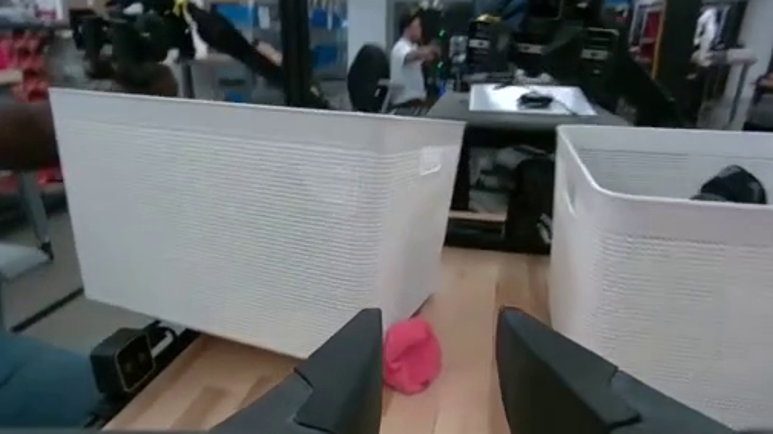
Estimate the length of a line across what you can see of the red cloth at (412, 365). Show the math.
Actual size ≈ 7.2 cm
Edge pixels: (412, 318), (412, 393)
Apparent size = 393 − 318 = 75 px
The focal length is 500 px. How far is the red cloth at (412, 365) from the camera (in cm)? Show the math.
Distance from the camera = focal length × actual size / apparent size = 500 × 7.2 / 75 = 48.0 cm
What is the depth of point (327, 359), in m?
0.08
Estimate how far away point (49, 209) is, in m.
3.56
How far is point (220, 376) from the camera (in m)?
0.48
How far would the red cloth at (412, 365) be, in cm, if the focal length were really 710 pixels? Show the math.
Distance from the camera = focal length × actual size / apparent size = 710 × 7.2 / 75 = 68.2 cm
